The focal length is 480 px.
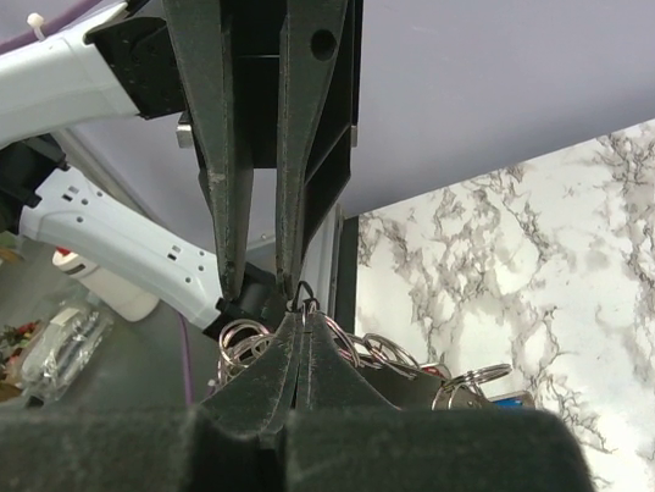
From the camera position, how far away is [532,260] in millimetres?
528

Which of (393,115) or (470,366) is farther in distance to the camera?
(393,115)

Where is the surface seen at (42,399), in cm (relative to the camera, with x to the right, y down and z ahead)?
(-45.7, 24.6, 75.0)

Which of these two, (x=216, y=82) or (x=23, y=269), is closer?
(x=216, y=82)

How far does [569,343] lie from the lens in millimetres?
444

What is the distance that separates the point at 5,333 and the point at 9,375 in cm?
25.9

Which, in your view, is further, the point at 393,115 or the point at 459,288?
the point at 393,115

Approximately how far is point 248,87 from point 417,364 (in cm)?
39.1

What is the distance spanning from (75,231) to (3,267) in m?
2.43

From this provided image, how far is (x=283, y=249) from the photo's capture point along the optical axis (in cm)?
15.2

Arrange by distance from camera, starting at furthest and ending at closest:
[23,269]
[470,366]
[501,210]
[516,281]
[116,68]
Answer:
[23,269], [501,210], [516,281], [470,366], [116,68]

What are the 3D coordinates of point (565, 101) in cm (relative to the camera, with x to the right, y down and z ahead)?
(31.0, -18.7, 62.6)

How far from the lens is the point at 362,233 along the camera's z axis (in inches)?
27.47

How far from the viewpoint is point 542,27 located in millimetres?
568

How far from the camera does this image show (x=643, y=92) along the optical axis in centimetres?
61.1

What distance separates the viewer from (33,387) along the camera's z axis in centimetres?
74.9

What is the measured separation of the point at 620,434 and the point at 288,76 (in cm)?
38.7

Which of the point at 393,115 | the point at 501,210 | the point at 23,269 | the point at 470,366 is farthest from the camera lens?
the point at 23,269

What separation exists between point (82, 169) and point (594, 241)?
0.68 metres

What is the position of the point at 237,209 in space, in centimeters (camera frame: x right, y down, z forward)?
(-2.9, -1.2, 15.7)

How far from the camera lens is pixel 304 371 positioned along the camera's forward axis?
3.80 inches

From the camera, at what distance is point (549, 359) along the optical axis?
442 mm

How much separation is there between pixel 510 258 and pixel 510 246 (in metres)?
0.02
